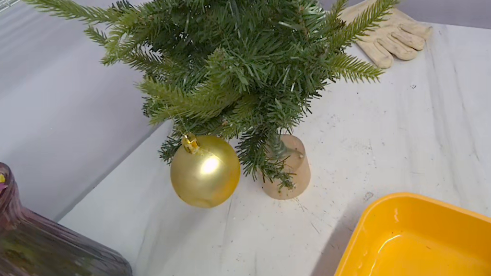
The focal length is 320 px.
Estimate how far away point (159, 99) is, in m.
0.23
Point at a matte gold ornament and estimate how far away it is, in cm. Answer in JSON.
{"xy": [205, 160], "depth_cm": 25.3}
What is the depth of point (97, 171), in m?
0.61
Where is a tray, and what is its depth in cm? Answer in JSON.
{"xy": [426, 246], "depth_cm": 37.2}
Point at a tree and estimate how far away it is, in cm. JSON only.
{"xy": [208, 24], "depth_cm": 28.5}
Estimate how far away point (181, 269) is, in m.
0.43
